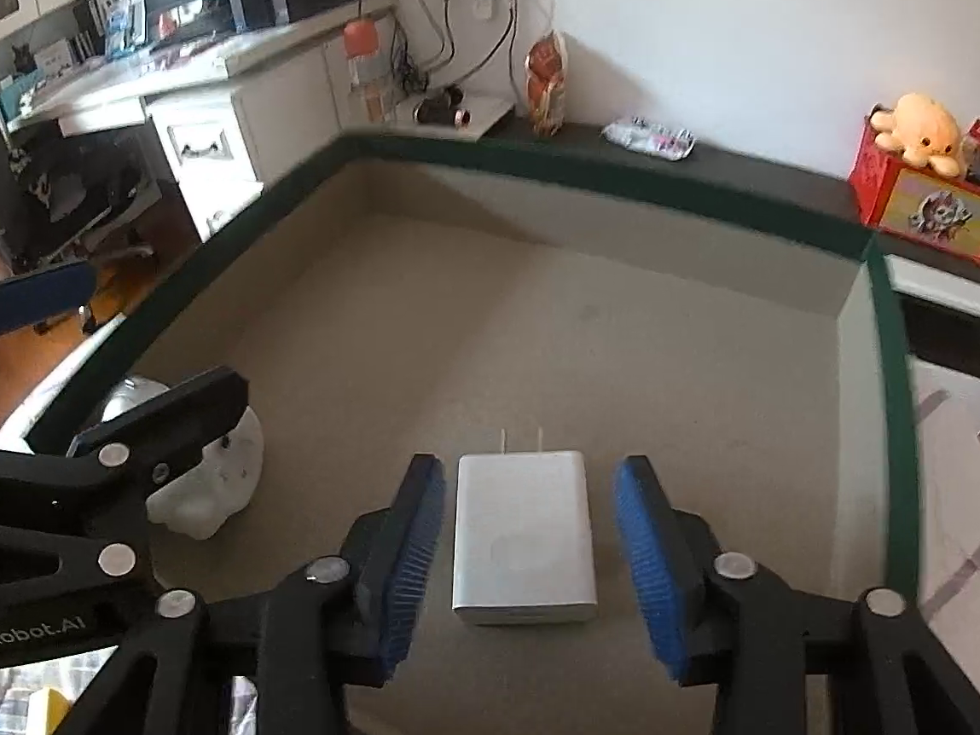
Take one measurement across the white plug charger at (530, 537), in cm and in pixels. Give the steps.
Actual size ≈ 3.8 cm
Edges: (454, 540), (591, 536)
Apparent size = √((591 − 454)² + (540 − 536)²) = 137 px
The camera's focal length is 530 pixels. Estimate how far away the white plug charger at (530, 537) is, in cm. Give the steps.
Depth = focal length × actual size ÷ apparent size = 530 × 3.8 ÷ 137 = 14.7 cm
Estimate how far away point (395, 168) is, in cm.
27.0
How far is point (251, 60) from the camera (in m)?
0.739
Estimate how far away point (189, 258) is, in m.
0.192
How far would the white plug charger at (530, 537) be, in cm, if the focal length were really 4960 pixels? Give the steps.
Depth = focal length × actual size ÷ apparent size = 4960 × 3.8 ÷ 137 = 137.6 cm
